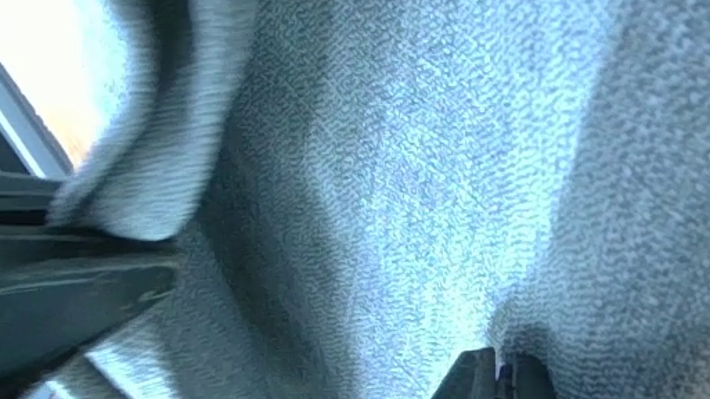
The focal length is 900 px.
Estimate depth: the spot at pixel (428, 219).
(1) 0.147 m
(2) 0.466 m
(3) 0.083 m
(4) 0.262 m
(1) 0.147 m
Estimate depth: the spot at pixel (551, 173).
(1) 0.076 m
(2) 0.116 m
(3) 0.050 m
(2) 0.116 m
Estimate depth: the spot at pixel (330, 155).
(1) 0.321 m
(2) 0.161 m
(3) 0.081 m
(2) 0.161 m
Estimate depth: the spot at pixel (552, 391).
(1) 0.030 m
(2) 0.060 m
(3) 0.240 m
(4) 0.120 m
(4) 0.120 m
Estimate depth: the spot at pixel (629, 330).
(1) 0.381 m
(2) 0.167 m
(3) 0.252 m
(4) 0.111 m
(4) 0.111 m
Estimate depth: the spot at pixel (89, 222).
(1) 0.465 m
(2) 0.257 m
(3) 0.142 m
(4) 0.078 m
(3) 0.142 m
